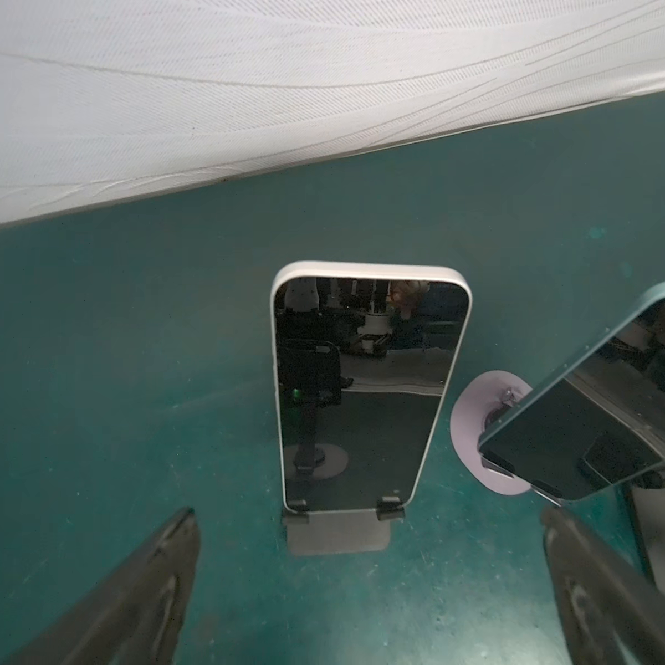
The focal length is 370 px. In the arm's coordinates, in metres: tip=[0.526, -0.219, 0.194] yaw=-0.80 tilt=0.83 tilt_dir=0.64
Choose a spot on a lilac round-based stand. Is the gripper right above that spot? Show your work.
Lilac round-based stand: pixel (470, 414)
Where the gripper would land: (337, 497)
Offset right in the image ≈ 0.108 m
Offset up in the image ≈ 0.050 m
Image right, in the arm's axes = (cos(yaw), sin(yaw)) = (cos(-0.80), sin(-0.80)) = (0.697, -0.717)
Image up, in the arm's axes = (-sin(yaw), cos(yaw)) = (0.717, 0.697)
Move = offset right · image right + offset up · image up = 0.108 · (0.697, -0.717) + 0.050 · (0.717, 0.697) = (0.111, -0.043) m
Target = tip + move = (0.526, -0.219) + (0.111, -0.043) = (0.637, -0.262) m
Distance to move = √(0.111² + (-0.043)²) = 0.119 m
Lined up (within 0.02 m)? 0.119 ≥ 0.02, so no
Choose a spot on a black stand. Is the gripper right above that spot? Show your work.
Black stand: pixel (339, 535)
Where the gripper would land: (337, 497)
Offset right in the image ≈ 0.006 m
Offset up in the image ≈ -0.027 m
Image right, in the arm's axes = (cos(yaw), sin(yaw)) = (cos(-0.80), sin(-0.80)) = (0.697, -0.717)
Image up, in the arm's axes = (-sin(yaw), cos(yaw)) = (0.717, 0.697)
Move = offset right · image right + offset up · image up = 0.006 · (0.697, -0.717) + (-0.027) · (0.717, 0.697) = (-0.015, -0.023) m
Target = tip + move = (0.526, -0.219) + (-0.015, -0.023) = (0.511, -0.242) m
Distance to move = √((-0.015)² + (-0.023)²) = 0.027 m
Lined up (within 0.02 m)? 0.027 ≥ 0.02, so no
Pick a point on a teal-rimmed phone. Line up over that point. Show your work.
Teal-rimmed phone: pixel (651, 391)
Where the gripper would land: (337, 497)
Offset right in the image ≈ 0.134 m
Offset up in the image ≈ 0.042 m
Image right, in the arm's axes = (cos(yaw), sin(yaw)) = (cos(-0.80), sin(-0.80)) = (0.697, -0.717)
Image up, in the arm's axes = (-sin(yaw), cos(yaw)) = (0.717, 0.697)
Move = offset right · image right + offset up · image up = 0.134 · (0.697, -0.717) + 0.042 · (0.717, 0.697) = (0.124, -0.067) m
Target = tip + move = (0.526, -0.219) + (0.124, -0.067) = (0.650, -0.286) m
Distance to move = √(0.124² + (-0.067)²) = 0.141 m
Already lined up (within 0.02 m)? 0.141 ≥ 0.02, so no
